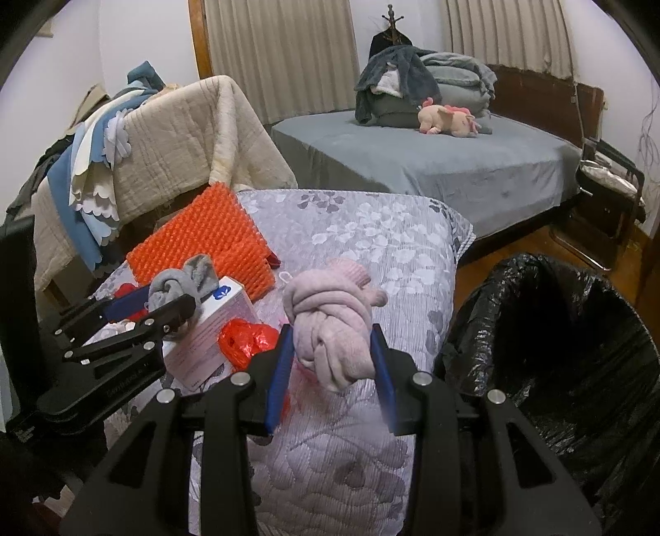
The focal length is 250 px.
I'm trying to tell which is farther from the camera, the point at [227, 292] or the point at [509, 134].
The point at [509, 134]
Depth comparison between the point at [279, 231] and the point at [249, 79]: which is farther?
The point at [249, 79]
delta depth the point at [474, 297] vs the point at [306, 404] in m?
0.034 m
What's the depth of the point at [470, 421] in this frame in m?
0.062 m
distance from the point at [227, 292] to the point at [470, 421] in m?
0.207 m
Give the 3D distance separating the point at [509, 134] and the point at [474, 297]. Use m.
1.513 m
